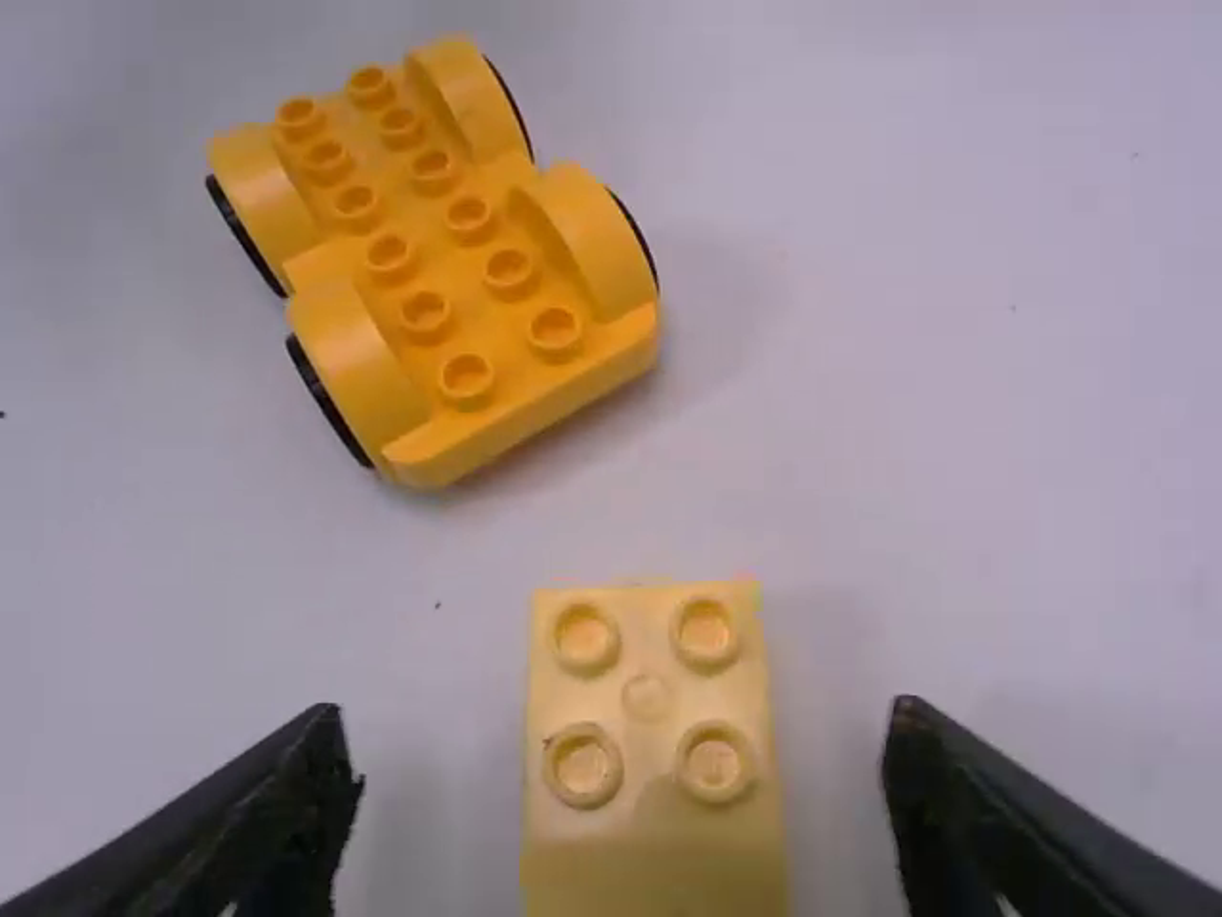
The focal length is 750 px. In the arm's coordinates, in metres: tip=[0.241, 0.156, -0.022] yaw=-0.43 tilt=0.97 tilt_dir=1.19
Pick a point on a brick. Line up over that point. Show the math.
Brick: pixel (653, 747)
Spot straight below the gripper: (618, 742)
Error right in the image ≈ 0.004 m
Error up in the image ≈ -0.001 m
Image right, in the arm's axes = (cos(yaw), sin(yaw)) = (cos(-0.43), sin(-0.43)) = (0.909, -0.417)
Image up, in the arm's axes = (-sin(yaw), cos(yaw)) = (0.417, 0.909)
Move = error right × image right + error up × image up = 0.004 × (0.909, -0.417) + (-0.001) × (0.417, 0.909) = (0.003, -0.003) m
Target = tip + move = (0.241, 0.156) + (0.003, -0.003) = (0.244, 0.153) m
Distance to move = √(0.003² + (-0.003)²) = 0.004 m
Lined up to begin with (within 0.02 m)? 0.004 < 0.02, so yes
